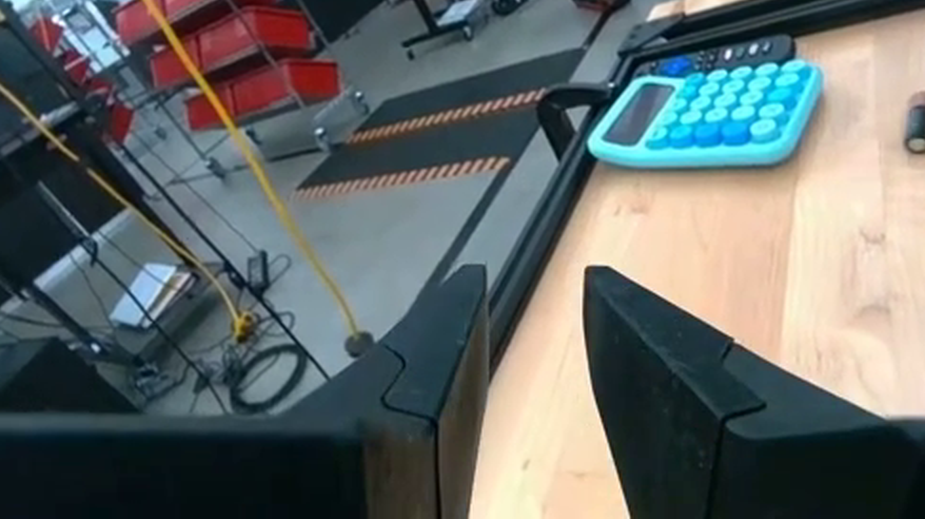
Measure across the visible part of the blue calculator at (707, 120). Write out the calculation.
Actual size ≈ 16.0 cm
Endpoints: (593, 133), (814, 108)
Size in the image = √((814 - 593)² + (133 - 108)²) = 222 px
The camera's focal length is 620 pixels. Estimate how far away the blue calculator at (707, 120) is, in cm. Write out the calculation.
Depth = focal length × actual size / size in the image = 620 × 16.0 / 222 = 44.7 cm
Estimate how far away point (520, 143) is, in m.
2.58
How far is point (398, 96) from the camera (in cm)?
395.4
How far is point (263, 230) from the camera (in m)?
3.12
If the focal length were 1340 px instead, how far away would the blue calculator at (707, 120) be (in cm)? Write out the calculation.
Depth = focal length × actual size / size in the image = 1340 × 16.0 / 222 = 96.6 cm
